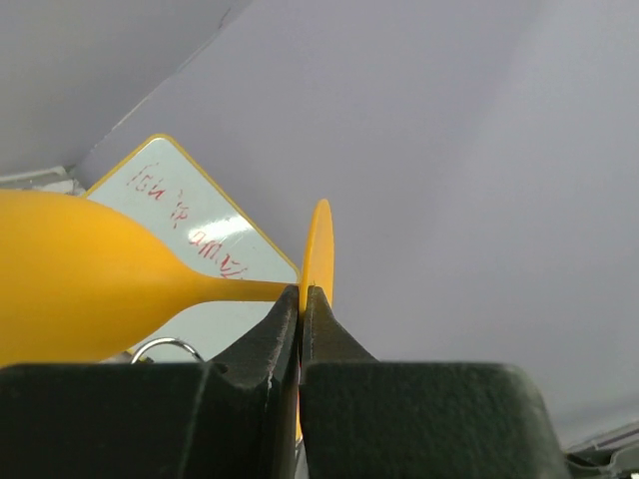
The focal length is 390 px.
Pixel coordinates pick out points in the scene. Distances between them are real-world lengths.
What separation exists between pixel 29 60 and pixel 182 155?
0.716 feet

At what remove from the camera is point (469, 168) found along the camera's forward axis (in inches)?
25.28

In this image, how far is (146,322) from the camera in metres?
0.156

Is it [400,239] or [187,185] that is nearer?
[187,185]

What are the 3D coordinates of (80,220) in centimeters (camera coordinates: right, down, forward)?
(-9.5, -1.0, 15.2)

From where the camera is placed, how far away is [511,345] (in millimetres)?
730

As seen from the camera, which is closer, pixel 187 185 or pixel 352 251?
pixel 187 185

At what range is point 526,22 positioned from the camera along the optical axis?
56.2cm

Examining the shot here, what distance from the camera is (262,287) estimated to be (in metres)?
0.156

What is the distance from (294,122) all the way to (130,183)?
282 mm

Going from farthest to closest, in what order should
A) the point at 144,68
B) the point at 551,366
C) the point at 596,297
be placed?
the point at 551,366, the point at 596,297, the point at 144,68

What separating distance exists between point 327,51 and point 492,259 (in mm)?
449

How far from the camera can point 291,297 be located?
0.128 meters

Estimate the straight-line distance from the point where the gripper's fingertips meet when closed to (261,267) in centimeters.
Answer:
54.7

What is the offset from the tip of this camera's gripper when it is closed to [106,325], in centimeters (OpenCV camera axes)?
(-7.6, 1.2, 0.0)

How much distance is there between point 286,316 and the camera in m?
0.109

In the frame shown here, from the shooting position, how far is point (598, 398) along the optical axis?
73.5 centimetres

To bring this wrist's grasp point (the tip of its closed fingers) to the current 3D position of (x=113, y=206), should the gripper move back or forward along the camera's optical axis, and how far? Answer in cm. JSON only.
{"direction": "forward", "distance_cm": 41.7}

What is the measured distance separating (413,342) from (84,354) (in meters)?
0.687

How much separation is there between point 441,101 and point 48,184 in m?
0.679

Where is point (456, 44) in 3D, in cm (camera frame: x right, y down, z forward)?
(20.3, -30.3, 58.8)

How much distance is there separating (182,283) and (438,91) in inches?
22.66

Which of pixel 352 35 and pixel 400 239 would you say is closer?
pixel 352 35

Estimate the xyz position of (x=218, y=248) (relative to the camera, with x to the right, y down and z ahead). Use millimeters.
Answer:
(-173, 8, 647)

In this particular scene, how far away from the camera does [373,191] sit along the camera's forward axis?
0.685m

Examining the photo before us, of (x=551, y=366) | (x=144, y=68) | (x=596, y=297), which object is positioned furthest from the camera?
(x=551, y=366)

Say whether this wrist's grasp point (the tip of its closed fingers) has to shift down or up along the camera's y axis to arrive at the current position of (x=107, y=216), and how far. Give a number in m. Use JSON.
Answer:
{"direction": "up", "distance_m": 0.031}
